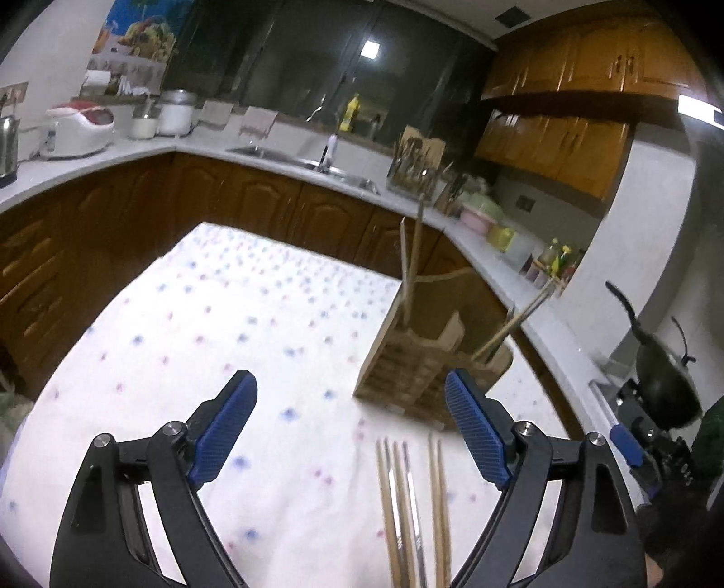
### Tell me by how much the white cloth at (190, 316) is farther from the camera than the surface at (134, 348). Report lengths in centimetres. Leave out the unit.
7.9

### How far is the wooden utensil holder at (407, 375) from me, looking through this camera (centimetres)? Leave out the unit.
29.4

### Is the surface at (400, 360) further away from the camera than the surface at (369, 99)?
no

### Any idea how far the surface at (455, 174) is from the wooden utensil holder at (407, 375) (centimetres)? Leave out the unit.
172.7

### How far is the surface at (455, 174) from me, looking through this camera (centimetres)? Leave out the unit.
162.5

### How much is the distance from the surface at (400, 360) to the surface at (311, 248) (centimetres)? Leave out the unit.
109.7

